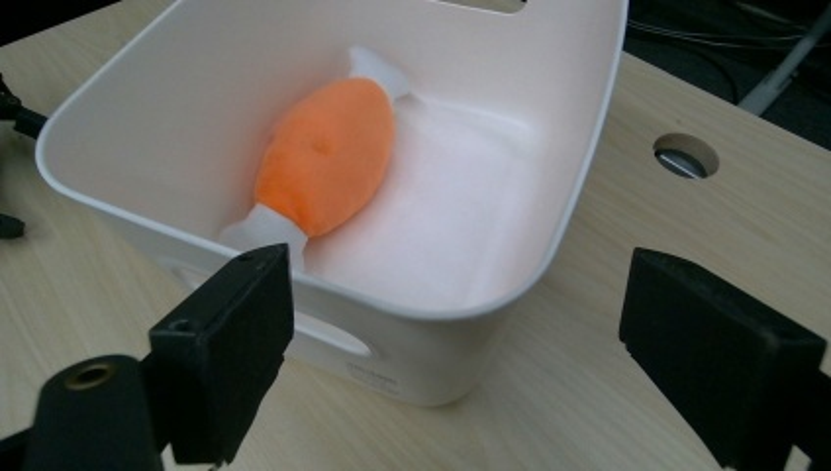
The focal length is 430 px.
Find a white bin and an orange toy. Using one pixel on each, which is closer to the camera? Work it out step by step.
White bin: pixel (151, 144), depth ~ 19.2 cm
Orange toy: pixel (330, 148), depth ~ 26.1 cm
Compare the depths: 19.2 < 26.1
Closer to the camera: white bin
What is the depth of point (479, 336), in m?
0.13
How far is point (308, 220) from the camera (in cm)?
25.6
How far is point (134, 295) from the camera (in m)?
0.28
